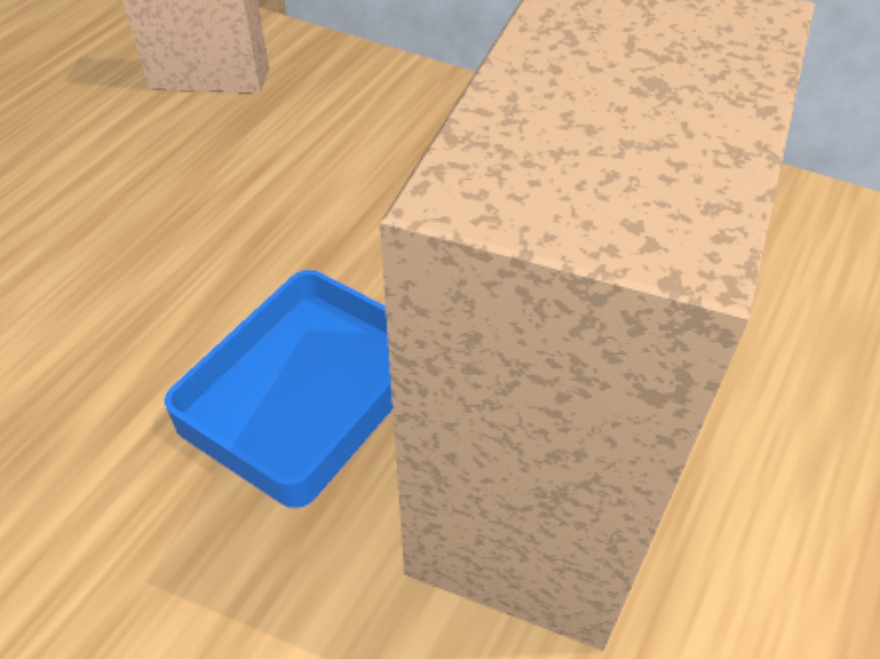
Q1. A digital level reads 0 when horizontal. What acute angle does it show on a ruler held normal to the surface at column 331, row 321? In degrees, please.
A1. 90°

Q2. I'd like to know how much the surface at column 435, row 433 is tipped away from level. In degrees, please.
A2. 90°

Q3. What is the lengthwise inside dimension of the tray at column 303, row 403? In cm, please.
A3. 6.6 cm

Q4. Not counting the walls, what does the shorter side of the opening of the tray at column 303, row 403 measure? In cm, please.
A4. 5.0 cm

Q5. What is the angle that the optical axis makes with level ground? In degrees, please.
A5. 49°

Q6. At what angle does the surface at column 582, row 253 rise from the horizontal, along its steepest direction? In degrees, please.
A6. 0°

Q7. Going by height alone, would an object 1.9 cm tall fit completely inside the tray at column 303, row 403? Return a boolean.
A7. false

